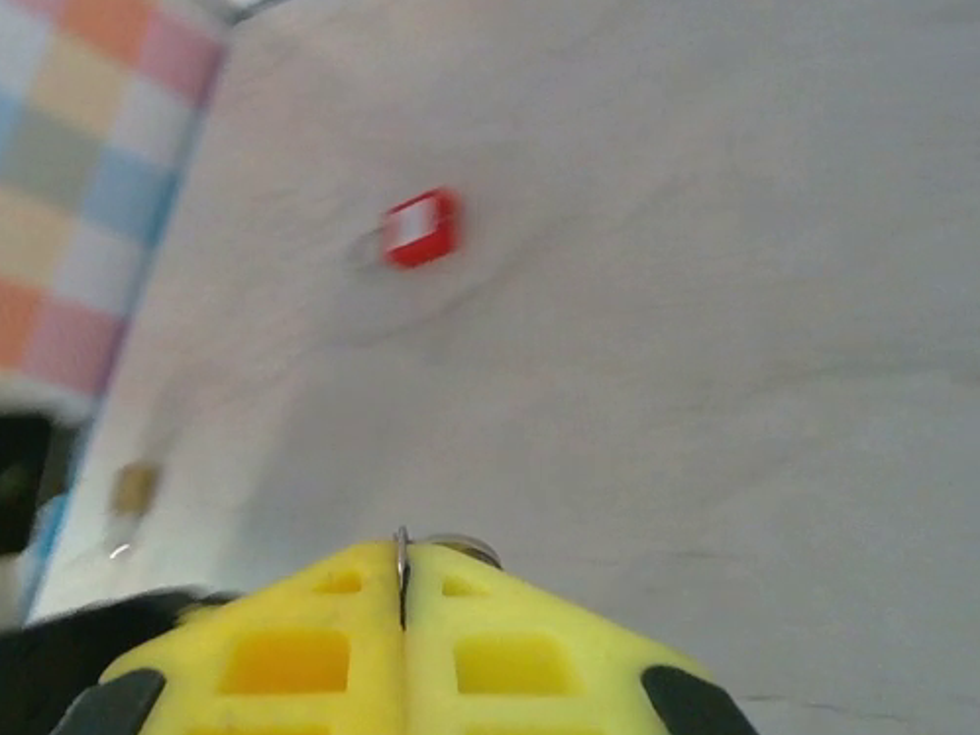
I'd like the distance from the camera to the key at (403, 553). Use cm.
8.7 cm
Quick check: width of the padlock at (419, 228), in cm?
5.4 cm
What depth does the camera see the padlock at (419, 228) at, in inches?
19.1 in
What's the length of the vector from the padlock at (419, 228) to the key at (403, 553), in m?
0.404 m
